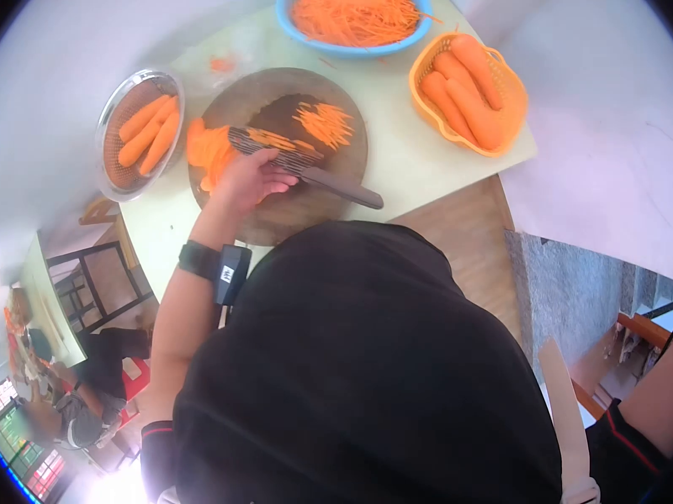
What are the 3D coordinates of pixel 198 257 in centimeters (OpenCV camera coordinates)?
(-16.1, 0.7, 27.2)

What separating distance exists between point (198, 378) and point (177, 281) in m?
0.16

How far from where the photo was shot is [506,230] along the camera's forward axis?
1.20 metres

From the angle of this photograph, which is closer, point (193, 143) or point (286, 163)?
point (286, 163)

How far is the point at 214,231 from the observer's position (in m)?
0.28

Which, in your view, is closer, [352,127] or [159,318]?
[159,318]

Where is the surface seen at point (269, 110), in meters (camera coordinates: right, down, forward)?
(-0.346, -0.726, 1.157)

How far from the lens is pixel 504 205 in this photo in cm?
117.0

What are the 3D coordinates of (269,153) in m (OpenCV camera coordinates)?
(-0.091, -0.133, 0.326)

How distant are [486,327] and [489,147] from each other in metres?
0.37

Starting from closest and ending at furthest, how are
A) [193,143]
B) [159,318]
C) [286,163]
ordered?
[159,318], [286,163], [193,143]

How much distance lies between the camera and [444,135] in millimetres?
367

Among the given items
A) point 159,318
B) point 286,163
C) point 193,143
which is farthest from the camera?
point 193,143

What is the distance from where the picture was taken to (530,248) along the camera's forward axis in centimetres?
109.8

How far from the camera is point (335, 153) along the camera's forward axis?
431 millimetres

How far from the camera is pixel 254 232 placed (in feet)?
1.46

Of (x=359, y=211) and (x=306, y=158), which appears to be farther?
(x=359, y=211)

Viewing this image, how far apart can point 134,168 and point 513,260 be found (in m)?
1.68

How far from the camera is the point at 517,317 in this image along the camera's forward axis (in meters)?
1.30

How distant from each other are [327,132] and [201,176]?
9.76 inches

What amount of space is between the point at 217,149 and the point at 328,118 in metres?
0.20

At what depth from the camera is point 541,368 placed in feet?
4.06

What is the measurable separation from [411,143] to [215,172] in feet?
1.13
